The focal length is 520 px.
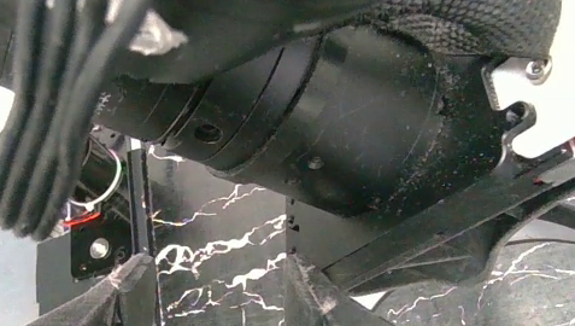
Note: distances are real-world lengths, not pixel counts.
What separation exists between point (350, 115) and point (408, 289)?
0.30 metres

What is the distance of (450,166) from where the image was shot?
0.12m

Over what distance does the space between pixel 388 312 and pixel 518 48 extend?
0.31 meters

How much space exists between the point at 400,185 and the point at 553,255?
0.976 ft

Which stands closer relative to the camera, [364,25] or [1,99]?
[364,25]

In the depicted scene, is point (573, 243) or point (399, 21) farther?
point (573, 243)

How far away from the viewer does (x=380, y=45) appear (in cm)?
11.9

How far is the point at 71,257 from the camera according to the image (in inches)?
19.16

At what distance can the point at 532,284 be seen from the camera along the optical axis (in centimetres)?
37.0

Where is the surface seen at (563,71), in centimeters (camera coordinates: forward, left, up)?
(10.6, -5.3, 1.7)

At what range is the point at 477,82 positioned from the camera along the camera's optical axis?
4.83 inches

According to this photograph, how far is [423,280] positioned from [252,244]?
25.4cm

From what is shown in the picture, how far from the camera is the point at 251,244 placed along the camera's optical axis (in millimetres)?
444

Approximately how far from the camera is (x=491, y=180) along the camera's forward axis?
0.377 feet

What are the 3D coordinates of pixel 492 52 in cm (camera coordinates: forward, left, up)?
(11.3, -4.2, 2.2)

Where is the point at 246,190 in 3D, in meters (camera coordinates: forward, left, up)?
(0.471, 0.038, -0.025)

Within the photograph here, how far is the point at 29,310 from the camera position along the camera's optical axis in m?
0.47

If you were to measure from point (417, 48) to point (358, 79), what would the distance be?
0.061 feet

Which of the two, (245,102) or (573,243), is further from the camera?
(573,243)

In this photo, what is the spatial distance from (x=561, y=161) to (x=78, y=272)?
1.501 feet

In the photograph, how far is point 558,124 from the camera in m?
0.11

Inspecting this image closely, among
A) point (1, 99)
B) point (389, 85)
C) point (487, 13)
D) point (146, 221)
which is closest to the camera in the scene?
point (487, 13)

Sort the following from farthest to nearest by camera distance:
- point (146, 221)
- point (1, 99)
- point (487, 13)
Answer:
1. point (146, 221)
2. point (1, 99)
3. point (487, 13)
